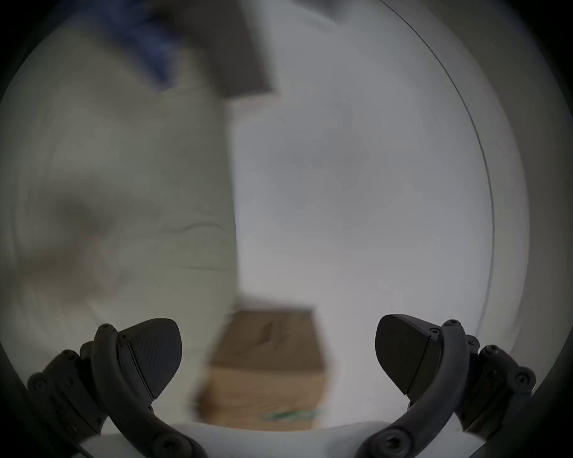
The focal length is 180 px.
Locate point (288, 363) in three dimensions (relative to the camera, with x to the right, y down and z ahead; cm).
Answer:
(1.3, 56.6, 62.2)

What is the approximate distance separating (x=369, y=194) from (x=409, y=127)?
84.1 centimetres

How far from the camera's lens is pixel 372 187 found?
3.857ft

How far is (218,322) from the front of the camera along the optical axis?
897mm

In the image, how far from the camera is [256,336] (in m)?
0.830

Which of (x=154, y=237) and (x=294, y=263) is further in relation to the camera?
(x=294, y=263)

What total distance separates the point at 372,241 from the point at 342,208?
1.028ft

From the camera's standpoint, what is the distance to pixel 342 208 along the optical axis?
3.807ft

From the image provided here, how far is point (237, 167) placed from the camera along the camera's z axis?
1.133 metres

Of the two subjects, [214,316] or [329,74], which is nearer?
[214,316]

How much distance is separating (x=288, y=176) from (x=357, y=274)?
80.6cm

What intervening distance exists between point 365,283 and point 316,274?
36.6 cm

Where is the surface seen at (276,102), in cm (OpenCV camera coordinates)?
(-7.2, -95.0, 114.1)

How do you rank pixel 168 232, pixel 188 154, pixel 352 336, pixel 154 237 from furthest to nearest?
1. pixel 352 336
2. pixel 188 154
3. pixel 168 232
4. pixel 154 237

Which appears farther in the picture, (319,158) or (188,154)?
(319,158)

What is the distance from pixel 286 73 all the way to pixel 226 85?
60.3 centimetres

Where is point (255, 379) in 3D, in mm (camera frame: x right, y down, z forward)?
(-110, 549, 497)

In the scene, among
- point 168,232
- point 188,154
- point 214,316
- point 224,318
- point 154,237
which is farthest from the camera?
point 224,318

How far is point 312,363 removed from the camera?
62.0 cm

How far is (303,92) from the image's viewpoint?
3.784 ft

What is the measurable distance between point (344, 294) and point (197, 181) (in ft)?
3.629

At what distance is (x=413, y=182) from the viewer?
1.196 meters

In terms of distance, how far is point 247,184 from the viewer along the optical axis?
1.134 m
